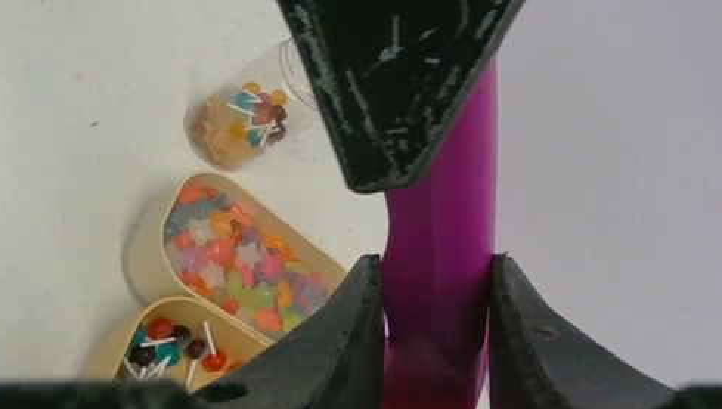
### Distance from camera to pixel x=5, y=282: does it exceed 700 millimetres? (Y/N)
N.

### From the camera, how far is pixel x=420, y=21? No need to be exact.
Approx. 96 millimetres.

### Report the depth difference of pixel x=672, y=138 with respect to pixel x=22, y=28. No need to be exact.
Approx. 165 millimetres.

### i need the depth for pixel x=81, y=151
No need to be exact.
Approx. 447 millimetres.

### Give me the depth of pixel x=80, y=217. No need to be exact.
Approx. 426 millimetres.

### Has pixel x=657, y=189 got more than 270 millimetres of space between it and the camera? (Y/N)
Y.

